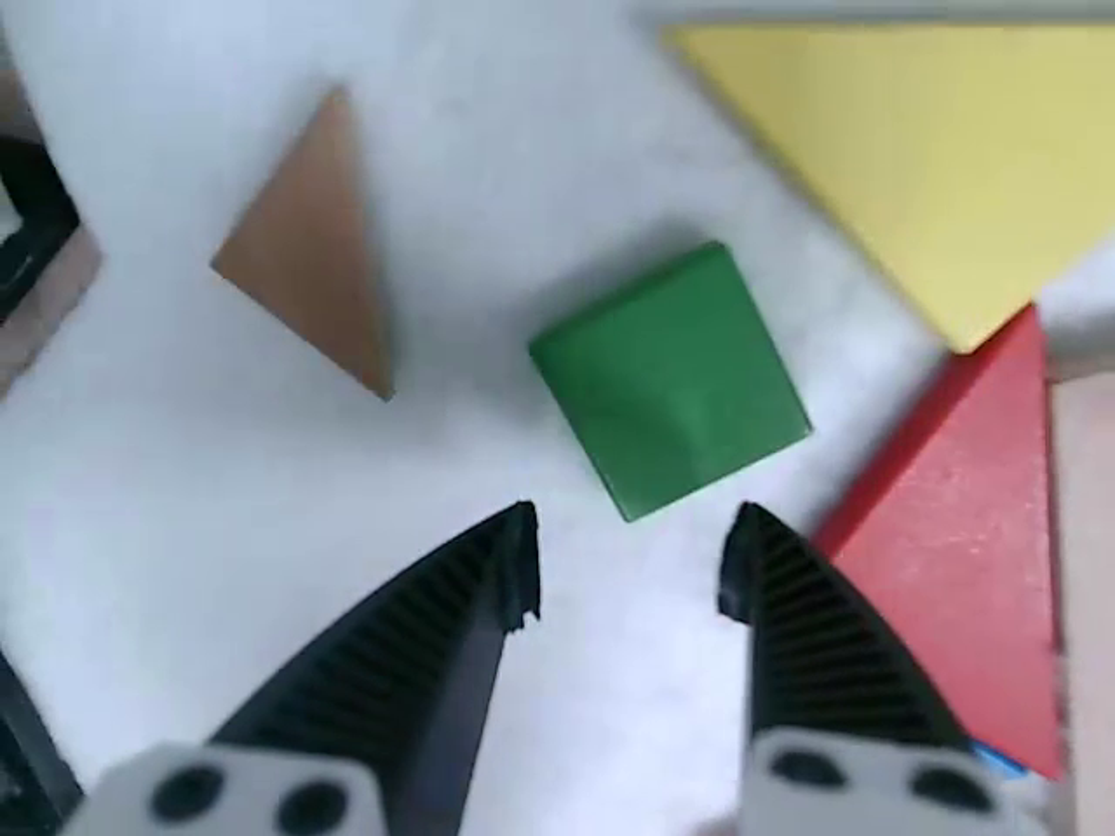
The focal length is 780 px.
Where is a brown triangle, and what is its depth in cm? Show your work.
Pixel: (316, 244)
Opposite edges: (213, 267), (368, 241)
Span in the image = sqrt((368 - 213)^2 + (267 - 241)^2) = 157 px
Actual span ≈ 2.3 cm
Distance from the camera = focal length * actual span / span in the image = 780 * 2.3 / 157 = 11.4 cm
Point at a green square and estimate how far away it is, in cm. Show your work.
Pixel: (671, 382)
Opposite edges: (572, 430), (769, 333)
Span in the image = sqrt((769 - 572)^2 + (430 - 333)^2) = 220 px
Actual span ≈ 3.6 cm
Distance from the camera = focal length * actual span / span in the image = 780 * 3.6 / 220 = 12.8 cm
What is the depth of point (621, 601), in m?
0.148
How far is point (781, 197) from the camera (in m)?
0.126
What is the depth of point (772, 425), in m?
0.131
